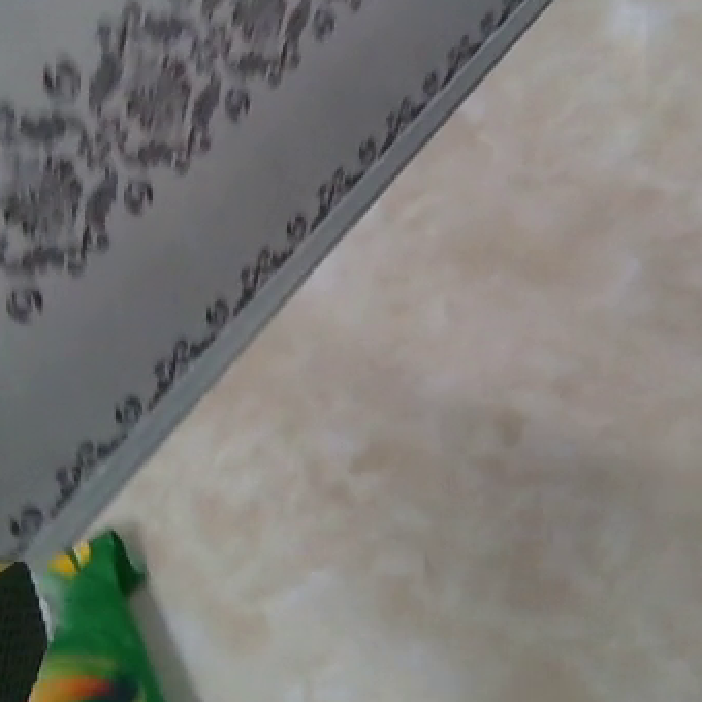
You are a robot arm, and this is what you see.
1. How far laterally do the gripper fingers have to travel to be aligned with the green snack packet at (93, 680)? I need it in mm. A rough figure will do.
Left: 94 mm
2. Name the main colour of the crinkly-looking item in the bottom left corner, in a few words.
Bright green
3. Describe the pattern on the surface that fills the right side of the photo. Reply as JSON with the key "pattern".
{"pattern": "mottled, marble-like blotches"}
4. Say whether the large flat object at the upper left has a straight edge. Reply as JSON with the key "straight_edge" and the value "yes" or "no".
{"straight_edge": "yes"}
